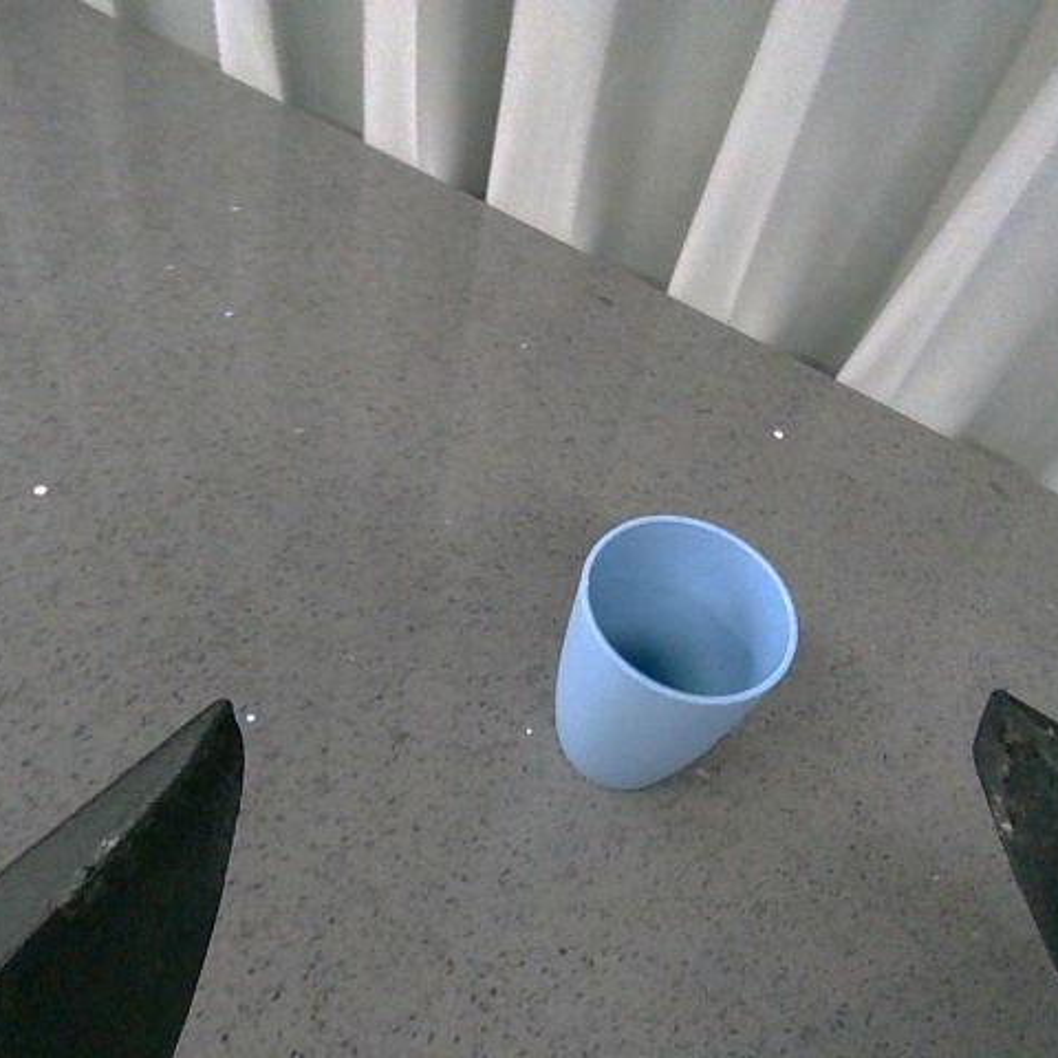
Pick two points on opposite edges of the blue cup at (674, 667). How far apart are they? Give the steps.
Real size ≈ 10.5 cm
Edges: (644, 786), (710, 525)
Size in pixels = √((710 - 644)² + (786 - 525)²) = 269 px
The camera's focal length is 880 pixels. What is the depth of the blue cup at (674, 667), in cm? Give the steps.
Distance from the camera = focal length × real size / size in pixels = 880 × 10.5 / 269 = 34.3 cm
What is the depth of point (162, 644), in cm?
36.8
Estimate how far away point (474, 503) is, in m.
0.447
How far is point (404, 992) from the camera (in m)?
0.299
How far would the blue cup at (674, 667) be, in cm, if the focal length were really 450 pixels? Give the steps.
Distance from the camera = focal length × real size / size in pixels = 450 × 10.5 / 269 = 17.6 cm
